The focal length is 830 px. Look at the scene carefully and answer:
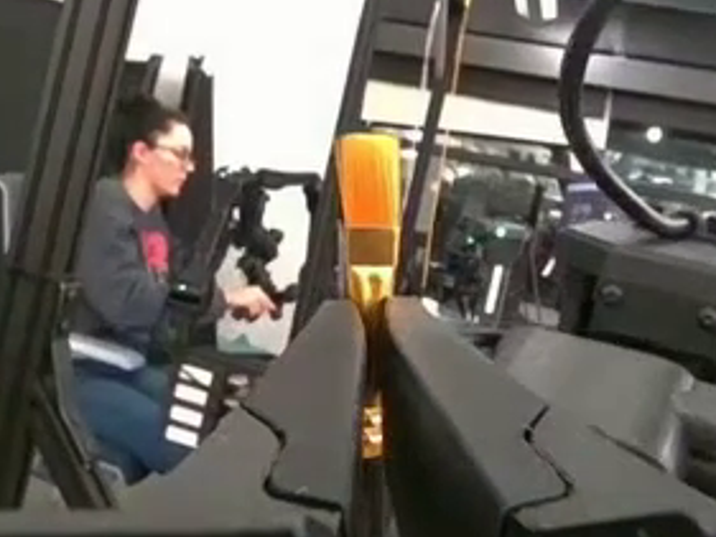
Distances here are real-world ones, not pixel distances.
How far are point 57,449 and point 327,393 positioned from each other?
456mm

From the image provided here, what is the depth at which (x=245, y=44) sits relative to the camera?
3559 mm

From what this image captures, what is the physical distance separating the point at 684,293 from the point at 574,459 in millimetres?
172

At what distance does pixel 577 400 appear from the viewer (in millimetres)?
181

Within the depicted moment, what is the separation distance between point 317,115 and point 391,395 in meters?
3.44

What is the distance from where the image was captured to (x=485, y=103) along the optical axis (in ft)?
14.61

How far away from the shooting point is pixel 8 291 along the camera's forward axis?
0.49m

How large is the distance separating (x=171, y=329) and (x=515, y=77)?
3094 mm

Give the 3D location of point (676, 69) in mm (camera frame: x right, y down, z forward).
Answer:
(1636, -1032, 4302)

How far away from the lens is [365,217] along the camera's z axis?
10.8cm

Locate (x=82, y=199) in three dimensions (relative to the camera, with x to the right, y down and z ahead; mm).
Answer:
(-169, -43, 497)

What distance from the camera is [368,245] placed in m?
0.11

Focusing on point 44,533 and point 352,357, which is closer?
point 44,533

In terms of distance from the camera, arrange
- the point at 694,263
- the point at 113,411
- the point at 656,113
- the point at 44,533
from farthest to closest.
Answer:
the point at 656,113 > the point at 113,411 > the point at 694,263 > the point at 44,533

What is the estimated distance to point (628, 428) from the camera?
174mm

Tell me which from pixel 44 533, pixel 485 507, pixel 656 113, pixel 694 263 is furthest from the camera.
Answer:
pixel 656 113

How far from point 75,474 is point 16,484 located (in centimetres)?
4.3

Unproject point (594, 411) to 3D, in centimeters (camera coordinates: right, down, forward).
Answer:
(4.9, 2.9, 17.8)

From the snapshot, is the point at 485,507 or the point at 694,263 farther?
the point at 694,263

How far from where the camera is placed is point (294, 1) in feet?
11.51

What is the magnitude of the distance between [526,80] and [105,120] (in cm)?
416.8

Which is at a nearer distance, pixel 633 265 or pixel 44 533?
pixel 44 533

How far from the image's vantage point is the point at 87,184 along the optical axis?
49.8cm
